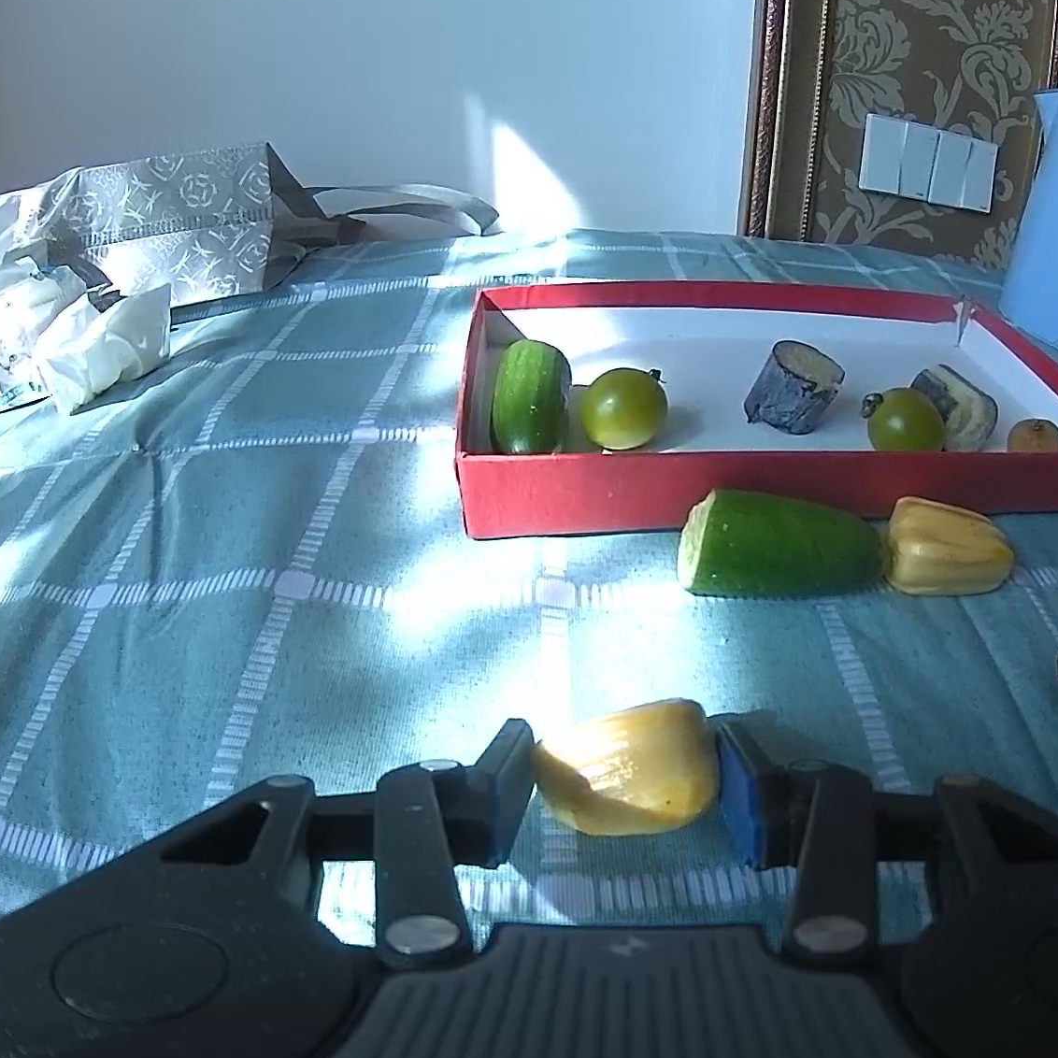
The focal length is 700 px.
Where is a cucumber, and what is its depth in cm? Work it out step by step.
Position in the image: (745, 543)
Edges: (781, 597), (784, 498)
Size in the image = √((784 − 781)² + (597 − 498)²) = 99 px
True size ≈ 3.1 cm
Depth = focal length × true size / size in the image = 700 × 3.1 / 99 = 21.9 cm
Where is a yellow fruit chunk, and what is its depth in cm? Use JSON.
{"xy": [631, 771], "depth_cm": 13.3}
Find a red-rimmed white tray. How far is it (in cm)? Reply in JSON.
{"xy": [708, 336], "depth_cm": 38.7}
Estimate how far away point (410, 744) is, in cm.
17.7
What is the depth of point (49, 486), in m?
0.262
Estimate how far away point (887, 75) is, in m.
0.566
